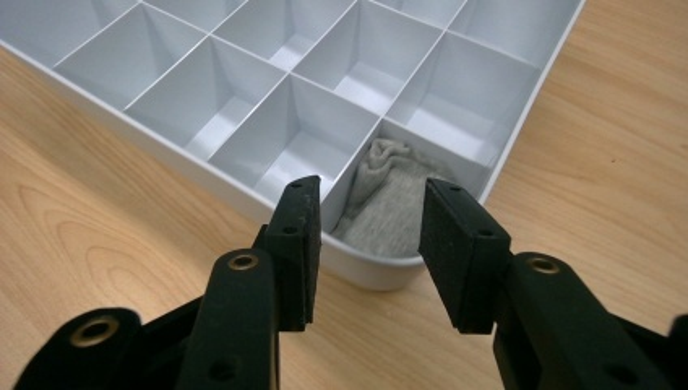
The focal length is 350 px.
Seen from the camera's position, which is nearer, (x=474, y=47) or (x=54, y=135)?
(x=474, y=47)

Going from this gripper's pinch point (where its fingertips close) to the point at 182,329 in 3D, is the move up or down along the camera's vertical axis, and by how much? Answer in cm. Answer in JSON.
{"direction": "down", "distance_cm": 1.8}

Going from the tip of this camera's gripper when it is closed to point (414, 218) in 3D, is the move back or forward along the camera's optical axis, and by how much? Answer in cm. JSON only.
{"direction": "forward", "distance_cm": 7.1}

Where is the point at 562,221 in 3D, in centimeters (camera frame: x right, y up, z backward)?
(13.7, -1.7, -21.9)

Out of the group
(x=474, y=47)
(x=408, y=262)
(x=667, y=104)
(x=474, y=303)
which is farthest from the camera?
(x=667, y=104)

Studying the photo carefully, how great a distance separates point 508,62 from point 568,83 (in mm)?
94

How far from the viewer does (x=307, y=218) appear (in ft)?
0.264

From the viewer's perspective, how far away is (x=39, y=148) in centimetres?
25.2

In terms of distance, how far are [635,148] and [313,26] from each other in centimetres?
25.1

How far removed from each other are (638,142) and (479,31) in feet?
0.451

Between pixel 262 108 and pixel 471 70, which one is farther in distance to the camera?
pixel 471 70

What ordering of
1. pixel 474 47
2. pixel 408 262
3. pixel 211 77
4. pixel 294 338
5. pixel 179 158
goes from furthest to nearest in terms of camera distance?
pixel 211 77 > pixel 474 47 > pixel 294 338 > pixel 179 158 > pixel 408 262

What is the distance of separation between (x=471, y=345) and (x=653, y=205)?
0.153 metres

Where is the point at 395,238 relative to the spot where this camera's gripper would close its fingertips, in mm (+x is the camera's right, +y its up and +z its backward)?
(17, -15, -66)

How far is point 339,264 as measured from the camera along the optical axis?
163 millimetres

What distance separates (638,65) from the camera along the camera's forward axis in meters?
0.276

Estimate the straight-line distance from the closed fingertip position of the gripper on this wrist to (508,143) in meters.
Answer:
0.080

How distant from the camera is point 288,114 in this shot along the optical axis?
0.741 feet

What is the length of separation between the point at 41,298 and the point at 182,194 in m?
0.097

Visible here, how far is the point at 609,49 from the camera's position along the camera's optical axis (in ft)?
0.932

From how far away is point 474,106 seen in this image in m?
0.252

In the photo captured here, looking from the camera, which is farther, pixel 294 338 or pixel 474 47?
pixel 474 47

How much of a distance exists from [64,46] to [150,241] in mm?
159

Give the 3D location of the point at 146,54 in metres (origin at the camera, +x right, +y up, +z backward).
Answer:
(-0.139, 0.099, -0.249)

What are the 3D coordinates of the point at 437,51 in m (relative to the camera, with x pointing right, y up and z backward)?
(0.060, 0.092, -0.225)

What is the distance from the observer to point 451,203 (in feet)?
0.282

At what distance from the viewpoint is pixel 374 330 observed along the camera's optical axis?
0.635 ft
